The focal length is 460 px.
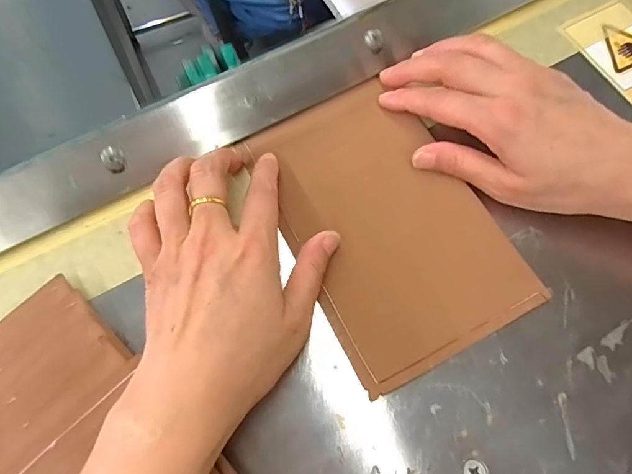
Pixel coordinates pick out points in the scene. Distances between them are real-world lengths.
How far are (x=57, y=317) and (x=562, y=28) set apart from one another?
14.98 inches

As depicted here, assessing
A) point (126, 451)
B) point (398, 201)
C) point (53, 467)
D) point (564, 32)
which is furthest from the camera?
point (564, 32)

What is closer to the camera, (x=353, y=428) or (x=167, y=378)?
(x=167, y=378)

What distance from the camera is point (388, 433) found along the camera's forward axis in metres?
0.240

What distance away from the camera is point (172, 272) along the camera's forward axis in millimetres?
229

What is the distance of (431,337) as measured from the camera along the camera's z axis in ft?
0.842

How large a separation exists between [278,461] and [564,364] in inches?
6.31

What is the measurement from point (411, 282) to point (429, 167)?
2.80 inches

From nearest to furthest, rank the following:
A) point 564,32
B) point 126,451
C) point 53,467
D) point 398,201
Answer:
point 126,451
point 53,467
point 398,201
point 564,32

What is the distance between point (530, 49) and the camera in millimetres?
328

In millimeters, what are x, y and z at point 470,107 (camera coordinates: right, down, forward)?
(86, -72, 257)

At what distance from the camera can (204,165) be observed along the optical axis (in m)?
0.244

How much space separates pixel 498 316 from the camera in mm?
257

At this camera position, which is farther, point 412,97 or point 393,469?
point 412,97

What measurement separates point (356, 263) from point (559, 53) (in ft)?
0.707

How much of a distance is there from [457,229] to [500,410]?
0.101 meters

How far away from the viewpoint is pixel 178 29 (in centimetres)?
150.3

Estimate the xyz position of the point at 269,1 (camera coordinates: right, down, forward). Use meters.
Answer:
(-0.100, -0.508, 0.996)

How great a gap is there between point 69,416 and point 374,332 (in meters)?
0.163

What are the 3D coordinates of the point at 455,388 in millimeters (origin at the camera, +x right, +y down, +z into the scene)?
(74, 81, 246)

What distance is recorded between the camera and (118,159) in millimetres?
277

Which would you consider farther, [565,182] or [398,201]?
[398,201]

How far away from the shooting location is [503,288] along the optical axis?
260 mm
